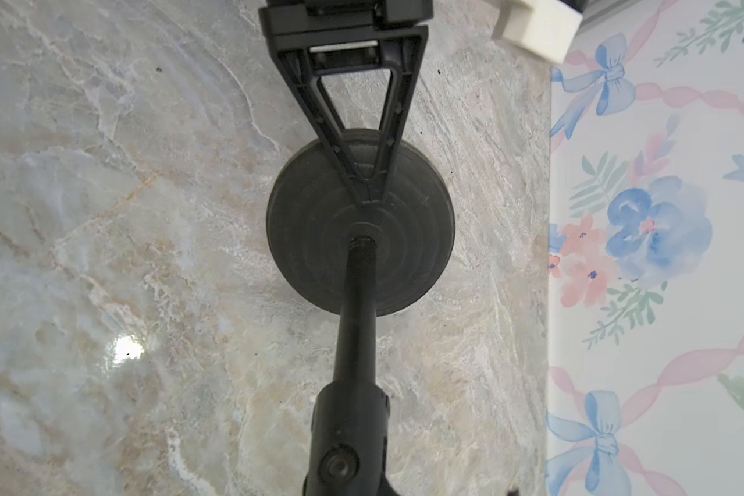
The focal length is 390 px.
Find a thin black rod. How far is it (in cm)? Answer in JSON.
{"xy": [355, 355], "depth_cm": 15.4}
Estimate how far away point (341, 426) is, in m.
0.122
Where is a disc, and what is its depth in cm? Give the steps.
Position in the image: (313, 221)
Edge pixels: (266, 226), (454, 230)
Span in the image = √((454 - 266)² + (230 - 226)²) = 188 px
Physical span ≈ 10.8 cm
Depth = focal length · physical span / span in the image = 390 · 10.8 / 188 = 22.4 cm
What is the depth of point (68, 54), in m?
0.228
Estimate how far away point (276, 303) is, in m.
0.309
